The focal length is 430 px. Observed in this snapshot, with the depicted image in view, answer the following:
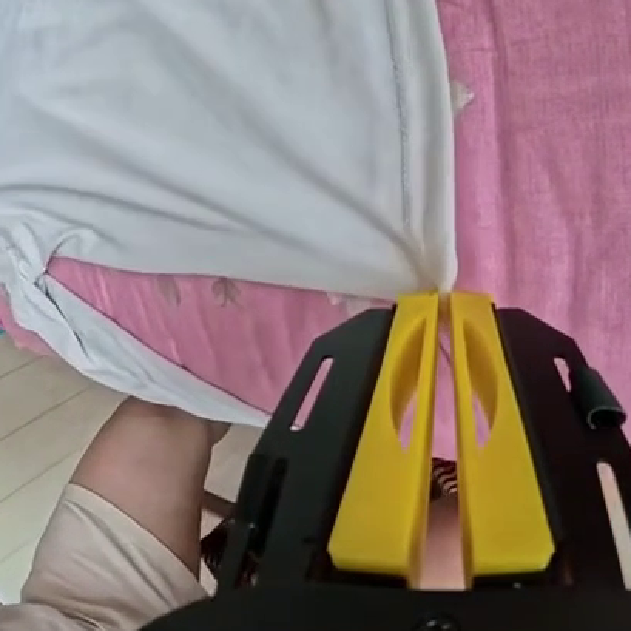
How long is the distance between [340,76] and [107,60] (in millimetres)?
192

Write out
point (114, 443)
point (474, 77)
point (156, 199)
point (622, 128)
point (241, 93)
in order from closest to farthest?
point (622, 128)
point (474, 77)
point (241, 93)
point (156, 199)
point (114, 443)

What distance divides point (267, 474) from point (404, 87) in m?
0.152

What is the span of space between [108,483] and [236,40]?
21.37 inches

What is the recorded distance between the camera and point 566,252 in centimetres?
14.6

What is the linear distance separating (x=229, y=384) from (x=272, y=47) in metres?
0.220

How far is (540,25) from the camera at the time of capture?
0.391 ft

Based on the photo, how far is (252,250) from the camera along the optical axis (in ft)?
0.754

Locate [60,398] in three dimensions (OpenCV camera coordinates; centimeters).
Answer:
(-80.9, 25.7, 127.1)

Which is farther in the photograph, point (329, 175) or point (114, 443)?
point (114, 443)

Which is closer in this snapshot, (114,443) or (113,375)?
(113,375)

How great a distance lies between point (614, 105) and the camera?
0.114 meters

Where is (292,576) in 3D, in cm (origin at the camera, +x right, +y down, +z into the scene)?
(-0.5, 3.9, 6.0)

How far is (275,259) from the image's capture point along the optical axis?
0.224 m

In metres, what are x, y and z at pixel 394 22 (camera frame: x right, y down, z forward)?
(0.026, -0.119, 0.152)

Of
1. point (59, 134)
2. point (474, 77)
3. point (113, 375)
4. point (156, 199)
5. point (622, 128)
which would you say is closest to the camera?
point (622, 128)

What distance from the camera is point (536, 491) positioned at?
0.061m

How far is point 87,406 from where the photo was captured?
1336 millimetres

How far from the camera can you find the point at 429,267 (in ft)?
0.582

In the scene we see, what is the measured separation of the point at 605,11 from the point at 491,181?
0.257 ft

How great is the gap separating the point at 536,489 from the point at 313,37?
0.639 feet

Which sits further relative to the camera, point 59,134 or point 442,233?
point 59,134

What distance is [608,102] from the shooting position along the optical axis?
11.5cm
